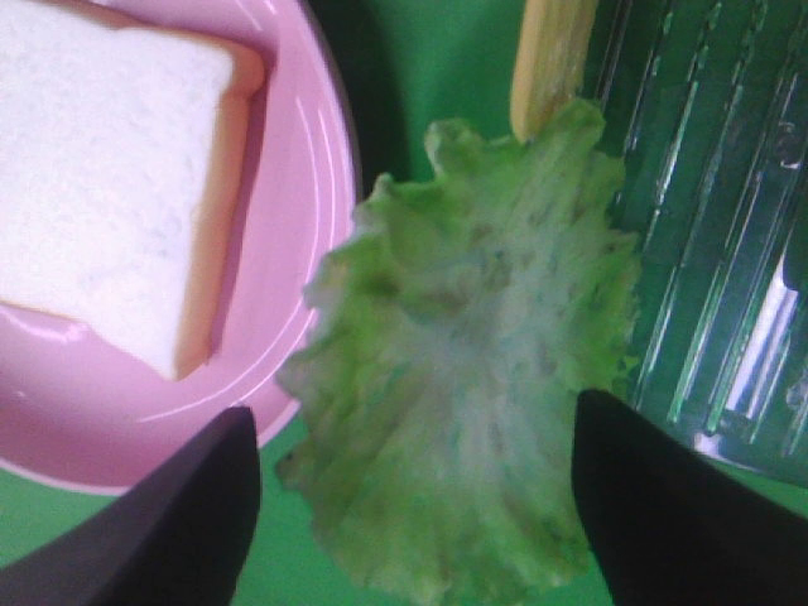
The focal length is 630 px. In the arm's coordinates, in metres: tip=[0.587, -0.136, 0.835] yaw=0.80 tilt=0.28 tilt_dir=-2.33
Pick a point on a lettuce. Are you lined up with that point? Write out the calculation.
Lettuce: at (467, 378)
Where the gripper would land: (424, 402)
Error right in the picture ≈ 0.007 m
Error up in the picture ≈ 0.000 m
Picture right, in the arm's axes = (cos(yaw), sin(yaw)) = (cos(0.80), sin(0.80)) = (0.697, 0.717)
Picture up, in the arm's axes = (-sin(yaw), cos(yaw)) = (-0.717, 0.697)
Move = error right × picture right + error up × picture up = 0.007 × (0.697, 0.717) + 0.000 × (-0.717, 0.697) = (0.005, 0.005) m
New position = tip + move = (0.587, -0.136) + (0.005, 0.005) = (0.592, -0.131) m
Distance to move = √(0.005² + 0.005²) = 0.007 m
Lined up (within 0.02 m)? 0.007 < 0.02, so yes
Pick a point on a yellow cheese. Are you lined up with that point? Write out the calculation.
Yellow cheese: at (549, 57)
Where the gripper would land: (424, 402)
Error right in the picture ≈ 0.018 m
Error up in the picture ≈ 0.069 m
Picture right, in the arm's axes = (cos(yaw), sin(yaw)) = (cos(0.80), sin(0.80)) = (0.697, 0.717)
Picture up, in the arm's axes = (-sin(yaw), cos(yaw)) = (-0.717, 0.697)
Move = error right × picture right + error up × picture up = 0.018 × (0.697, 0.717) + 0.069 × (-0.717, 0.697) = (-0.037, 0.061) m
New position = tip + move = (0.587, -0.136) + (-0.037, 0.061) = (0.550, -0.075) m
Distance to move = √((-0.037)² + 0.061²) = 0.071 m
Lined up (within 0.02 m)? 0.071 ≥ 0.02, so no
